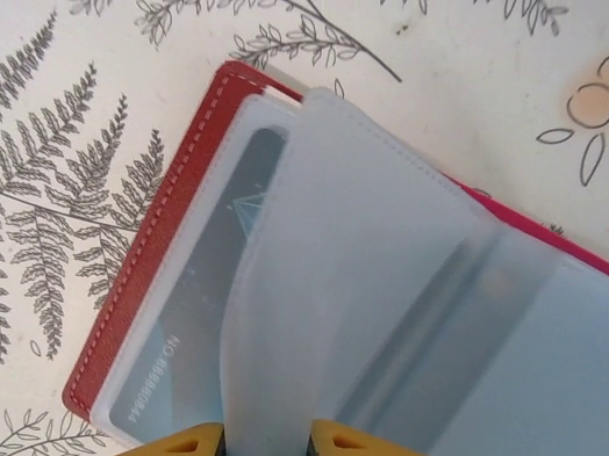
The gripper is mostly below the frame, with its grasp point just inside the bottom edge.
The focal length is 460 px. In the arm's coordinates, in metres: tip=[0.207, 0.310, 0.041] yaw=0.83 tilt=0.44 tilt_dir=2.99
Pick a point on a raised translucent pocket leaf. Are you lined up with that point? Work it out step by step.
Raised translucent pocket leaf: at (355, 255)
Going straight down, the gripper lands at: (280, 418)
Error right in the picture ≈ 0.017 m
Error up in the picture ≈ 0.038 m
Picture right, in the arm's axes = (cos(yaw), sin(yaw)) = (cos(0.83), sin(0.83)) = (0.675, 0.738)
Picture up, in the arm's axes = (-sin(yaw), cos(yaw)) = (-0.738, 0.675)
Move = error right * picture right + error up * picture up = 0.017 * (0.675, 0.738) + 0.038 * (-0.738, 0.675) = (-0.017, 0.038) m
Goal = tip + move = (0.207, 0.310) + (-0.017, 0.038) = (0.190, 0.348) m
Length of the move = sqrt((-0.017)^2 + 0.038^2) = 0.042 m
Lined up (within 0.02 m)? 0.042 >= 0.02, so no
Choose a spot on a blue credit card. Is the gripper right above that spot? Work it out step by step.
Blue credit card: at (194, 304)
Going straight down, the gripper lands at: (280, 418)
Error right in the picture ≈ -0.025 m
Error up in the picture ≈ 0.024 m
Picture right, in the arm's axes = (cos(yaw), sin(yaw)) = (cos(0.83), sin(0.83)) = (0.675, 0.738)
Picture up, in the arm's axes = (-sin(yaw), cos(yaw)) = (-0.738, 0.675)
Move = error right * picture right + error up * picture up = -0.025 * (0.675, 0.738) + 0.024 * (-0.738, 0.675) = (-0.035, -0.002) m
Goal = tip + move = (0.207, 0.310) + (-0.035, -0.002) = (0.172, 0.308) m
Length of the move = sqrt((-0.035)^2 + (-0.002)^2) = 0.035 m
Lined up (within 0.02 m)? 0.035 >= 0.02, so no
